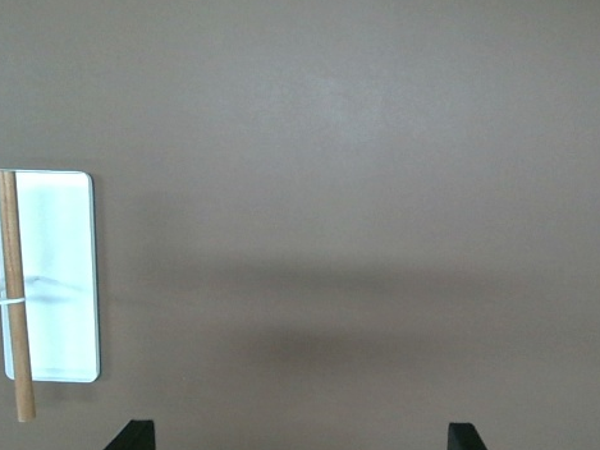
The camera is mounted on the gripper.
Input: closer to camera: the surface at 586,73 or the surface at 77,390?
Output: The surface at 586,73
Input: From where this photo was taken, how far away is the surface at 532,234?
Output: About 51.1 centimetres
Input: How far away from the viewer does the surface at 306,42 sit?
Output: About 51.2 centimetres
Input: What's the depth to the surface at 425,307?
Output: About 53.1 centimetres
Input: Could you estimate how far the surface at 24,133 is from the camera?
Output: About 55.2 centimetres
Input: From the camera, how far is the surface at 577,261?
Output: About 50.9 centimetres
